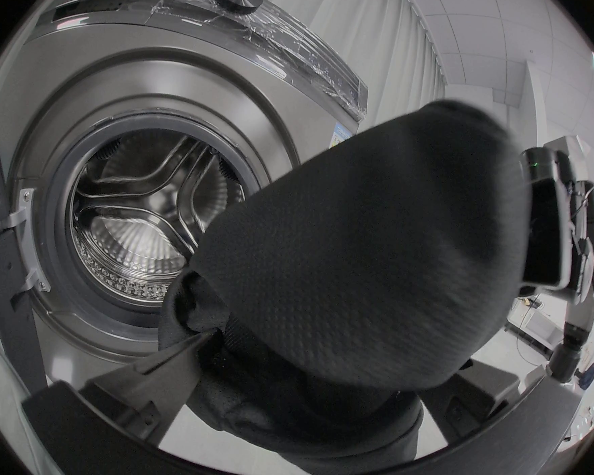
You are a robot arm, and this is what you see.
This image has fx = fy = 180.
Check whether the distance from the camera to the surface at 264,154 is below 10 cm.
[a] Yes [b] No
[b] No
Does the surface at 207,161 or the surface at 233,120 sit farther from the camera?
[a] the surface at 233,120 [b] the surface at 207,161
[b] the surface at 207,161
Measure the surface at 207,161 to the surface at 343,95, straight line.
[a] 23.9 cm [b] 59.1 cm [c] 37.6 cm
[c] 37.6 cm
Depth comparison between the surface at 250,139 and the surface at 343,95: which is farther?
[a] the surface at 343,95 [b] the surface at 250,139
[a] the surface at 343,95
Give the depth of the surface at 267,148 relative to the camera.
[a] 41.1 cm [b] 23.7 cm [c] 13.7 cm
[b] 23.7 cm
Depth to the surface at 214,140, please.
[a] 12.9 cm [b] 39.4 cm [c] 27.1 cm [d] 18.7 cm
[d] 18.7 cm
